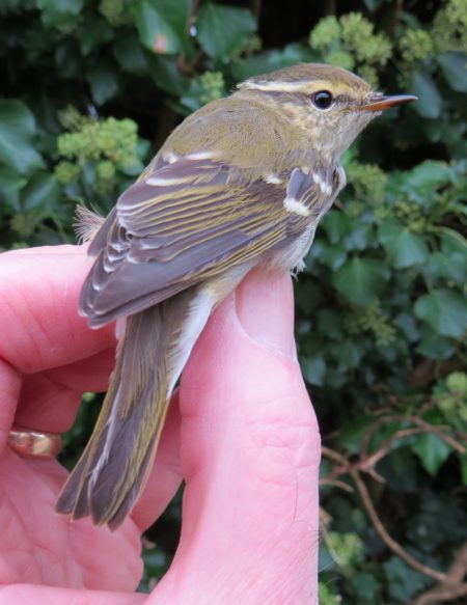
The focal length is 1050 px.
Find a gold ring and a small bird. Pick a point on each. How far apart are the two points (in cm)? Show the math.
Gold ring: at (34, 443), depth ≈ 21.4 cm
Small bird: at (203, 250), depth ≈ 18.7 cm
Gap across the image ≈ 5.2 cm
Depth gap = 21.4 - 18.7 = 2.7 cm
Distance = √(gap across the image² + depth gap²) = √(5.2² + 2.7²) = 5.9 cm
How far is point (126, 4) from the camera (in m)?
0.24
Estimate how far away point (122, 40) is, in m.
0.26
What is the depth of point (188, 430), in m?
0.18
